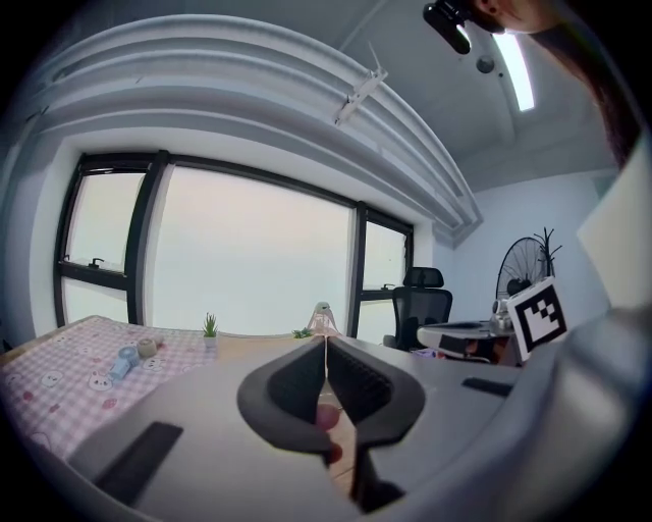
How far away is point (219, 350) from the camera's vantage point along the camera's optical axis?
1.603ft

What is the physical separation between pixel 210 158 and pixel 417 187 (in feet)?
6.08

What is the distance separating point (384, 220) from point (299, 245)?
1000 millimetres

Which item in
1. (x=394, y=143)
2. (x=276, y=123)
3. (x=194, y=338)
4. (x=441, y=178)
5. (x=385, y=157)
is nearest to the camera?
(x=194, y=338)

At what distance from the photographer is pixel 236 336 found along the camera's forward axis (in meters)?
0.63

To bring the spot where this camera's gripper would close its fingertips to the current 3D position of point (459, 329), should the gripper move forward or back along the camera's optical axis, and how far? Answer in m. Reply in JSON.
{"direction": "forward", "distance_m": 0.041}

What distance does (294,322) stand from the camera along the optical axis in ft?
3.75

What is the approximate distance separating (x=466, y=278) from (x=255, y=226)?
288.3cm

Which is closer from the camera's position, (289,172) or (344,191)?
(289,172)

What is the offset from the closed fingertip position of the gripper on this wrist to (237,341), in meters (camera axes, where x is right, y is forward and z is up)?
(-0.407, 0.488, -0.316)

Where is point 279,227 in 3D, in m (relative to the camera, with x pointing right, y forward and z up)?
(-0.345, 1.120, 0.244)

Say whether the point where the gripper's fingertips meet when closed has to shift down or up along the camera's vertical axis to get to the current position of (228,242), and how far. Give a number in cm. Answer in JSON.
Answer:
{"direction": "up", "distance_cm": 17.7}

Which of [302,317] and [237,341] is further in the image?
[302,317]

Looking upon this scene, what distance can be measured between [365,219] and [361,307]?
858 millimetres

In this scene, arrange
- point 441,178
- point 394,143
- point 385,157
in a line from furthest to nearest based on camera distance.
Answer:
point 441,178, point 385,157, point 394,143

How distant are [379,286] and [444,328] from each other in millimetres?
1507

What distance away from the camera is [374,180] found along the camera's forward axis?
1.15 m

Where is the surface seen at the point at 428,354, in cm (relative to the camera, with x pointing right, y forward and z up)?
(76.1, 90.6, -69.7)

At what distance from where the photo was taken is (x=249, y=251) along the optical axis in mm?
1008

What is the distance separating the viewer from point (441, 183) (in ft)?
3.90

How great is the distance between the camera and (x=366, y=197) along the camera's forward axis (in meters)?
1.31

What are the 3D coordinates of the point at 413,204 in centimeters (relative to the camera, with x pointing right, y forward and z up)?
(92.3, 143.9, 58.8)

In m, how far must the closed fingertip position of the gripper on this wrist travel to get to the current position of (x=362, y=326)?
1.52

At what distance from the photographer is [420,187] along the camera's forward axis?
1.37 metres

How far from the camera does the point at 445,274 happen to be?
1905mm

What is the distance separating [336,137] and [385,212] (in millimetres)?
967

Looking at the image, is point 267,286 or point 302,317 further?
point 302,317
